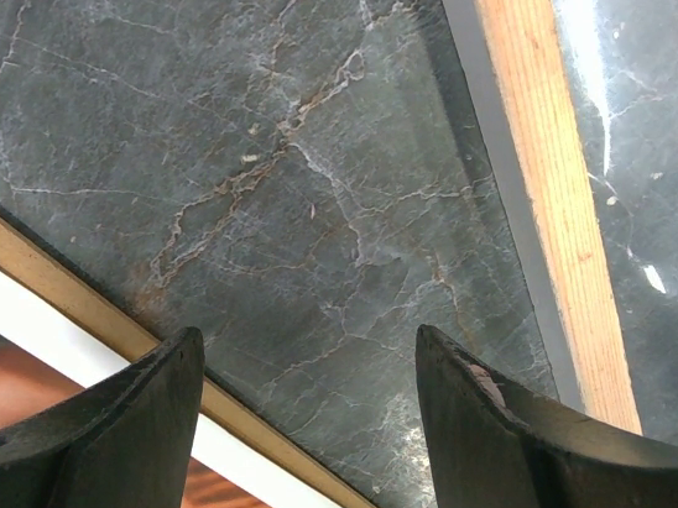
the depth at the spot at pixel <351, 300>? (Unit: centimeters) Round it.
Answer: 16 centimeters
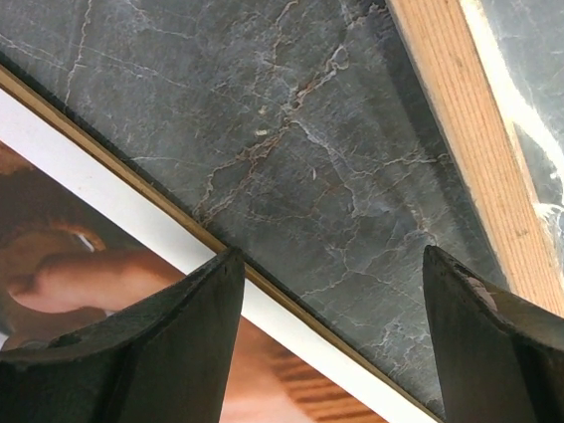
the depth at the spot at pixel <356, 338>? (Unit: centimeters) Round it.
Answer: 17 centimeters
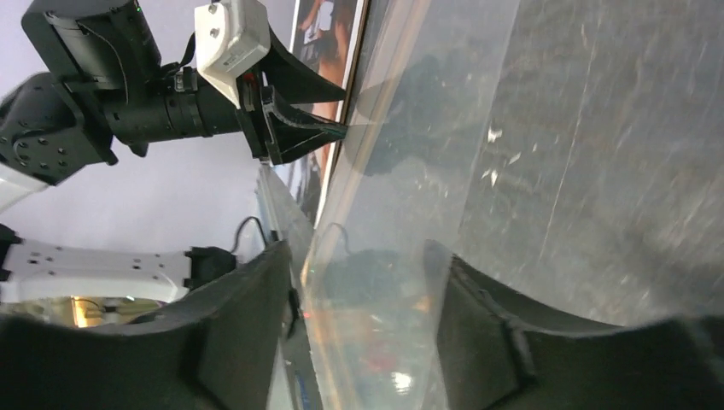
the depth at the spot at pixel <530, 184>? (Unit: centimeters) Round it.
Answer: 19 centimeters
